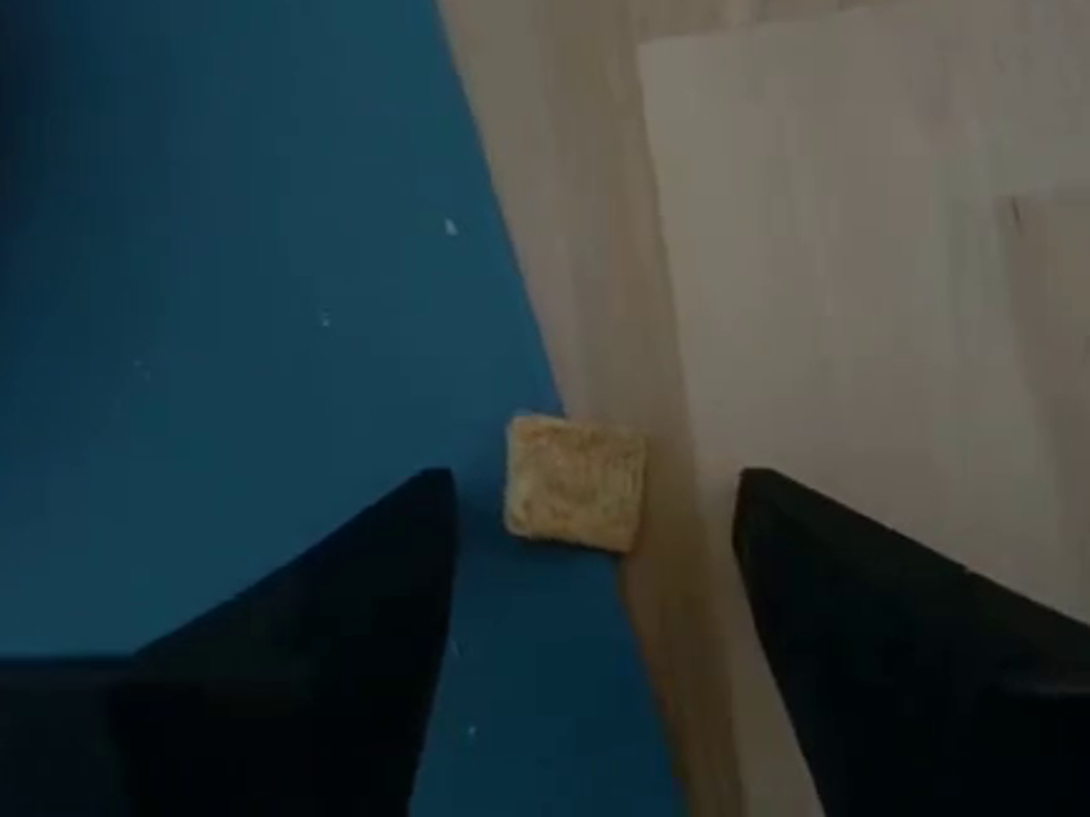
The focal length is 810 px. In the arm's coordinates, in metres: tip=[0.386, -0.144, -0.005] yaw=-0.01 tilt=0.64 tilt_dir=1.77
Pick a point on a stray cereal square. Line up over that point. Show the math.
Stray cereal square: at (572, 477)
Going straight down, the gripper lands at: (611, 516)
Offset right in the image ≈ -0.005 m
Offset up in the image ≈ 0.004 m
Image right, in the arm's axes = (cos(yaw), sin(yaw)) = (cos(-0.01), sin(-0.01)) = (1.000, -0.010)
Image up, in the arm's axes = (-sin(yaw), cos(yaw)) = (0.010, 1.000)
Move = offset right × image right + offset up × image up = -0.005 × (1.000, -0.010) + 0.004 × (0.010, 1.000) = (-0.005, 0.004) m
New position = tip + move = (0.386, -0.144) + (-0.005, 0.004) = (0.381, -0.140) m
Length of the move = √((-0.005)² + 0.004²) = 0.006 m
Lined up before moving (within 0.02 m)? 0.006 < 0.02, so yes
